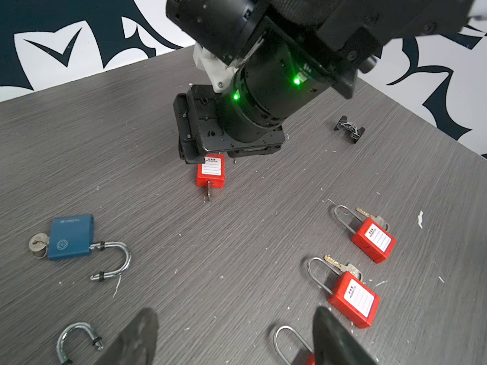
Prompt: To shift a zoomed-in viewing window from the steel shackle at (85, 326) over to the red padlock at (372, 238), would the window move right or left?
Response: right

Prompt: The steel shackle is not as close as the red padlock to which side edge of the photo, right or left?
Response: right

